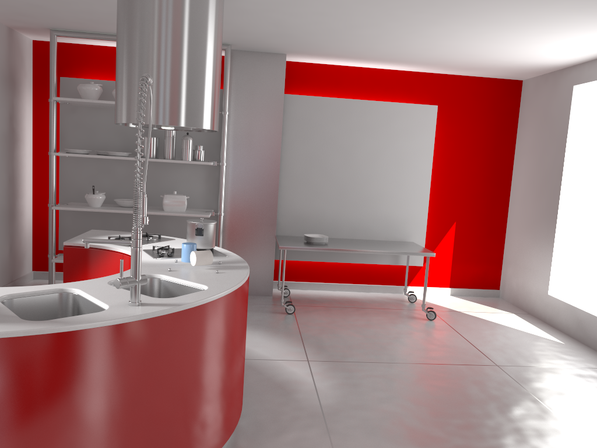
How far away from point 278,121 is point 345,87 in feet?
3.13

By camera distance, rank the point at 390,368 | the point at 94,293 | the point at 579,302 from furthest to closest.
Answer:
the point at 579,302, the point at 390,368, the point at 94,293

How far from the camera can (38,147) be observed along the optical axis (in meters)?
5.65

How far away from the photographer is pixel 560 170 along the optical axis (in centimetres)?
522

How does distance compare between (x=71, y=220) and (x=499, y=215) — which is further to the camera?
(x=499, y=215)

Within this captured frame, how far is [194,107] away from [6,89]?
2.97m

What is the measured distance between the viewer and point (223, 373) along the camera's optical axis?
2.44m

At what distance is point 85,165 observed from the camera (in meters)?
5.43

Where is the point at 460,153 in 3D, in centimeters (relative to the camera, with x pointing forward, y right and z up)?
(608, 191, 83)

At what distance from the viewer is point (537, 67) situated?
531cm

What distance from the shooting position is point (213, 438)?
2.41 m

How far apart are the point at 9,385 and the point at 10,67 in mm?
4331

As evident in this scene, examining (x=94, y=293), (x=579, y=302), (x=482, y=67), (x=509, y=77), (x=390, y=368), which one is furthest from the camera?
(x=509, y=77)

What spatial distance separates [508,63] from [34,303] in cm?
483

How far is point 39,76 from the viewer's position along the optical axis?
5559mm

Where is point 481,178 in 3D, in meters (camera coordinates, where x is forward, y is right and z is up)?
(6.14, 2.17, 0.54)

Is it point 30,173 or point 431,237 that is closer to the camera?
point 30,173

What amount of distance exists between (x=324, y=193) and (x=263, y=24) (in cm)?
200

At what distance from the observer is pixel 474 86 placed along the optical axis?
236 inches

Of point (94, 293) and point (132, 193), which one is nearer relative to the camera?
point (94, 293)

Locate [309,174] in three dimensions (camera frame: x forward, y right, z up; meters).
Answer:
(5.65, 0.12, 0.54)

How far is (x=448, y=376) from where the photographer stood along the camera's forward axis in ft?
12.4

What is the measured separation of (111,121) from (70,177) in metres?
0.73
